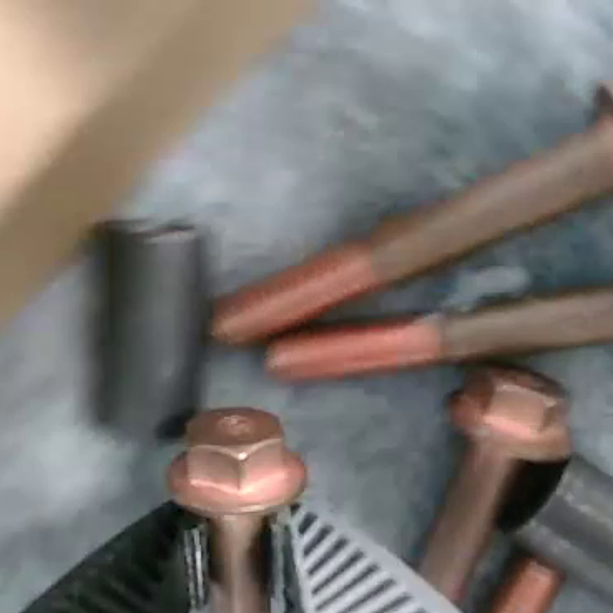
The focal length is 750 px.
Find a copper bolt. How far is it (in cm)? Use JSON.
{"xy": [509, 411], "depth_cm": 11.2}
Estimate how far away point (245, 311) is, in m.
0.120
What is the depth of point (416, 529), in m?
0.134
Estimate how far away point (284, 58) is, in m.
0.113
